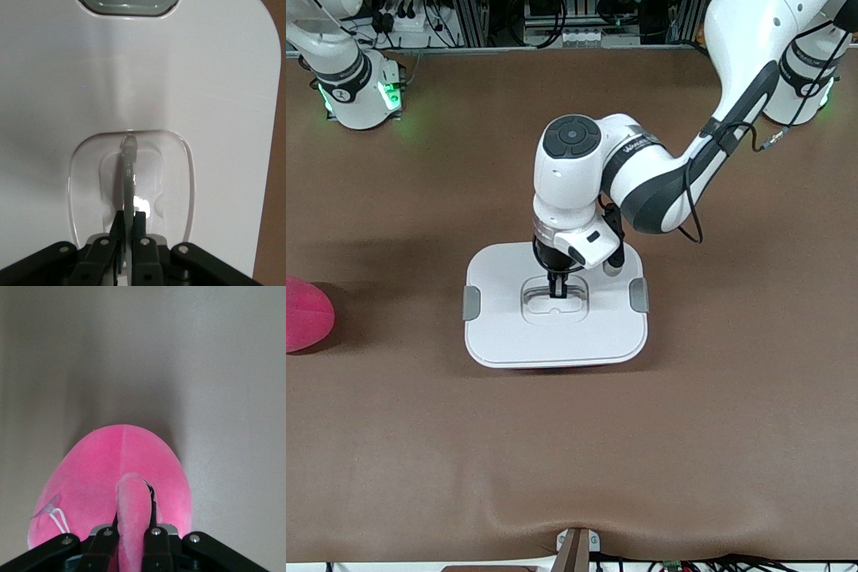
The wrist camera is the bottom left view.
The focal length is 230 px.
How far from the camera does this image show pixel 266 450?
0.28 m

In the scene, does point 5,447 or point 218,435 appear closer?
point 218,435

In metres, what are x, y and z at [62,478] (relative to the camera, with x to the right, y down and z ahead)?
(-0.066, 0.041, 0.191)

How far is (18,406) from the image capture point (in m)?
0.32

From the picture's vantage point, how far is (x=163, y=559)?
8.9 cm

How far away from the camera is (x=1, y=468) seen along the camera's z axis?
0.32 metres

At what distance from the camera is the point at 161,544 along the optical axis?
0.10 m

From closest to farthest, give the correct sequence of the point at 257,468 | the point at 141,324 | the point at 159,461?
the point at 159,461
the point at 257,468
the point at 141,324

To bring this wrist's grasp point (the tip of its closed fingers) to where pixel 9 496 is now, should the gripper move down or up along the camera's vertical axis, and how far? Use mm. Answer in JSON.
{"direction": "down", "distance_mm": 30}

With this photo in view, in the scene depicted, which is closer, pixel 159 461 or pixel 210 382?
pixel 159 461

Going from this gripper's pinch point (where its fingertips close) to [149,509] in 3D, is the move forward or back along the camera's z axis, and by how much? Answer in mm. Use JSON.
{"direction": "back", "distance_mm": 35}

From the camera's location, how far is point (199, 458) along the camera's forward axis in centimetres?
29.0

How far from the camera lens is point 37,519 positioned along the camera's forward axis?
178 mm

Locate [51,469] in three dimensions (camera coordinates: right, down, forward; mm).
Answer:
(-120, 53, 308)

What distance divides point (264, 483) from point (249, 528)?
0.194ft

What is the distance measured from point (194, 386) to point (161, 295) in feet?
0.43

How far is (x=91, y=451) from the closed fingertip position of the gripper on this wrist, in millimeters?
68

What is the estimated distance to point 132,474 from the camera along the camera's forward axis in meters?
0.15

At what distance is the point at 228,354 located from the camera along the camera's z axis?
0.961 ft

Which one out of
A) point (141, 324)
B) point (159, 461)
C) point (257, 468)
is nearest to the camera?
point (159, 461)

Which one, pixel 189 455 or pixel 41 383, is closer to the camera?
pixel 189 455

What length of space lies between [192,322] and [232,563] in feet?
0.94

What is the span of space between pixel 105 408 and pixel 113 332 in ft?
0.34

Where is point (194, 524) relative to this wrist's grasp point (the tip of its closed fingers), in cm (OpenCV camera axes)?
(6.8, 6.0, 12.3)

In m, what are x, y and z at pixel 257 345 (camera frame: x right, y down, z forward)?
(0.147, -0.108, 0.290)

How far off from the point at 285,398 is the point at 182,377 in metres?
0.13

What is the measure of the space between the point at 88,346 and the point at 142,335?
73 mm
